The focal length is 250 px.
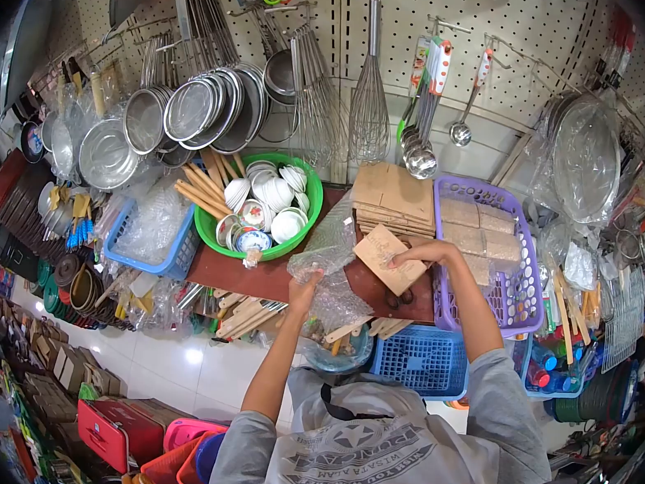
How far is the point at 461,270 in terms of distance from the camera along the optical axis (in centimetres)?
40.6

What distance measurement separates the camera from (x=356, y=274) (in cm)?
67.2

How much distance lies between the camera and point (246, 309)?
3.236 ft

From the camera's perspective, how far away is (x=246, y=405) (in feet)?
1.200

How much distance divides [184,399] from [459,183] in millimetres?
1793

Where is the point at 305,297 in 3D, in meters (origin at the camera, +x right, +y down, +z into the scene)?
(-0.037, 0.119, 0.532)

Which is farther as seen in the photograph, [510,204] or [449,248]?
[510,204]

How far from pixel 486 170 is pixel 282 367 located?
77.2cm

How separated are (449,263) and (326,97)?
1.472 ft

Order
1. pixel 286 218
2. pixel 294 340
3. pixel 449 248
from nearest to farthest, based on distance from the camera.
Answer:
1. pixel 449 248
2. pixel 294 340
3. pixel 286 218

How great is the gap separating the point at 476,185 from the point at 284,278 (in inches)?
25.84

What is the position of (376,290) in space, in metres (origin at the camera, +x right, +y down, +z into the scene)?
(0.142, 0.128, 0.653)

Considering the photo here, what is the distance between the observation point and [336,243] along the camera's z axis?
0.617 metres

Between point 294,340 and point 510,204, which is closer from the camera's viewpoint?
point 294,340

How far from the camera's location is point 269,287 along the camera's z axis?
678mm

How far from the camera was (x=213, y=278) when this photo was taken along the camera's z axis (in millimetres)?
692

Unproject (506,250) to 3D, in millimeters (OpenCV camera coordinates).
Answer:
(515, 24, 576)

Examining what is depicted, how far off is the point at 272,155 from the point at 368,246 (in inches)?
18.26

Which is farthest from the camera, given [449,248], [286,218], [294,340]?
[286,218]

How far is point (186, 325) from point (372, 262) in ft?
3.103

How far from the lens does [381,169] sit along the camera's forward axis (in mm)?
661

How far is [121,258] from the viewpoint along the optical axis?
54.4 centimetres
